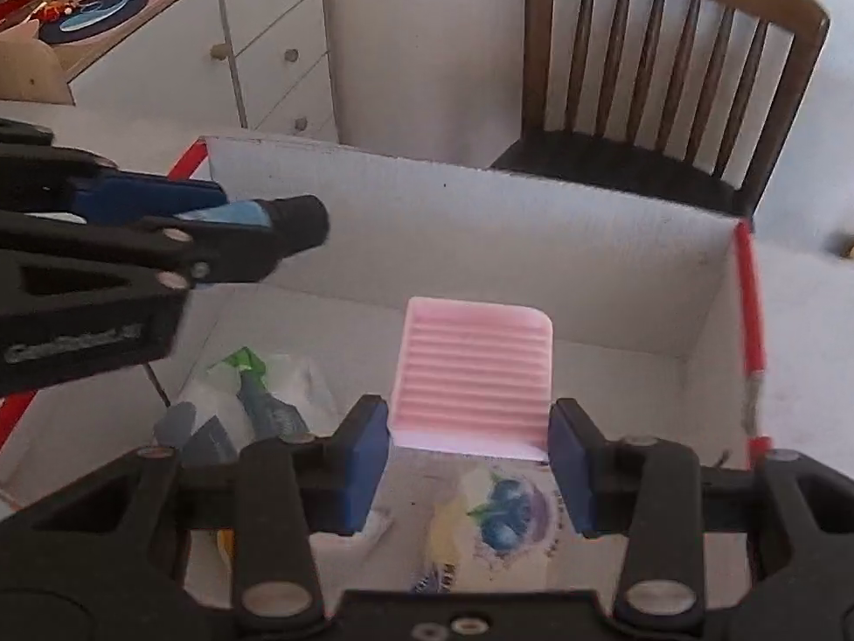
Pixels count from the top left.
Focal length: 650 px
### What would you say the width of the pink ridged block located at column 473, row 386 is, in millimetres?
38 millimetres.

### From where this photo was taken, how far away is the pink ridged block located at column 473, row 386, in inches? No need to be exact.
6 inches.

